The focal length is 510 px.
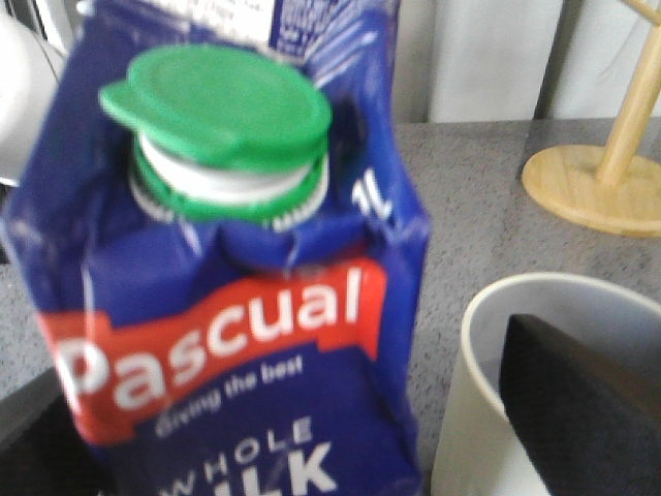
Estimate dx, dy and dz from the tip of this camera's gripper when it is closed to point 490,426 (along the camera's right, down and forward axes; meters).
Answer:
(0.045, 0.023, 0.027)

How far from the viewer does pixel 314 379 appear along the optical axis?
0.084m

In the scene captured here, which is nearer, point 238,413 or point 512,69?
point 238,413

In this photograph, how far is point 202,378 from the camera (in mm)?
76

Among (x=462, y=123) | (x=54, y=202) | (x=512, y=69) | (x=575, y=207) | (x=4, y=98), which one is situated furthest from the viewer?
(x=462, y=123)

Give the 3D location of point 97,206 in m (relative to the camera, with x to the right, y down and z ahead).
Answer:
(-0.032, -0.003, 0.071)

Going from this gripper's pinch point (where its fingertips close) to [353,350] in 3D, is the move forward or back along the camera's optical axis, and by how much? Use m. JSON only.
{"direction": "back", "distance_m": 0.033}

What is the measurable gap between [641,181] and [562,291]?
0.287 meters

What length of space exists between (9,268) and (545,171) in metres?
0.405

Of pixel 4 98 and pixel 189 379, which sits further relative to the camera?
pixel 4 98

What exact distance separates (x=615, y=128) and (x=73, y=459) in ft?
1.368

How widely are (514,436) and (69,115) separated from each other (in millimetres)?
101

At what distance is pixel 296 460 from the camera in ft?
0.299

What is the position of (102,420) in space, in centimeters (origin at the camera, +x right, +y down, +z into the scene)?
(-3.2, 2.7, 7.2)

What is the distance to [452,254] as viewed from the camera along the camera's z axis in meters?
0.358

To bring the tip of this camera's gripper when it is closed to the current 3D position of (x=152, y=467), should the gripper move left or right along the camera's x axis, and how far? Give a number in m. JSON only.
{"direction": "left", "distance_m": 0.027}

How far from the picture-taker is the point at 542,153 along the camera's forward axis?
0.446m

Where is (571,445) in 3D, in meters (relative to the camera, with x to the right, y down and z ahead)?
(0.040, 0.037, 0.086)

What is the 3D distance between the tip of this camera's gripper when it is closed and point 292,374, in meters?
0.036

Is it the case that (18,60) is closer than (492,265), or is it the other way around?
(18,60)

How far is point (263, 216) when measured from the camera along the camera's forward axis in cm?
7.3

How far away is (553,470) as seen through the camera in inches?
3.60

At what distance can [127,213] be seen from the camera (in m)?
0.073

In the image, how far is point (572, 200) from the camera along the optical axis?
1.281 ft

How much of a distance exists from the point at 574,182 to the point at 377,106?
1.236 ft

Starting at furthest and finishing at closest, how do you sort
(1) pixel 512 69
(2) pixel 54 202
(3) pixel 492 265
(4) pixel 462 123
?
1. (4) pixel 462 123
2. (1) pixel 512 69
3. (3) pixel 492 265
4. (2) pixel 54 202
